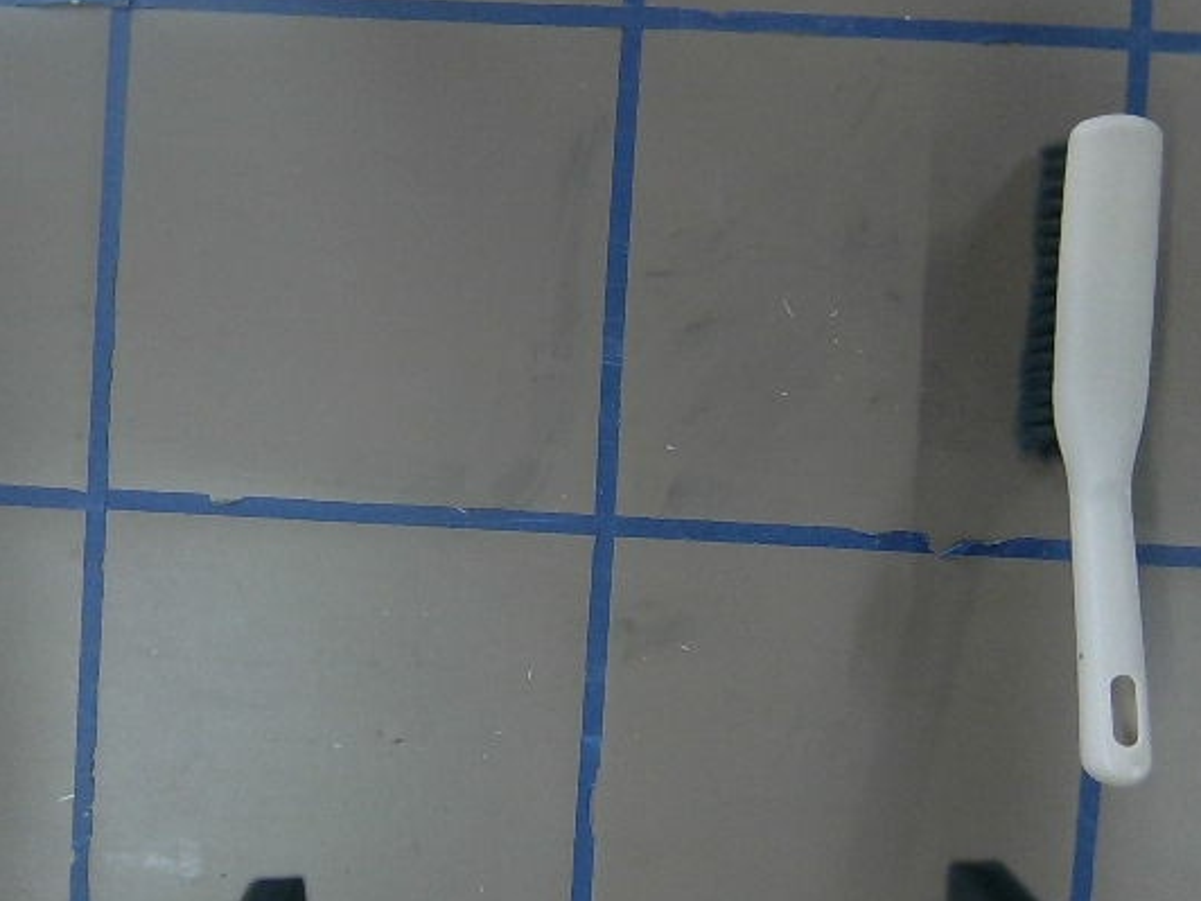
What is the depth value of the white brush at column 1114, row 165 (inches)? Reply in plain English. Roughly 17.0 inches from the viewpoint.
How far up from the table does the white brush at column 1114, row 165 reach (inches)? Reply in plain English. It's 3.5 inches tall.
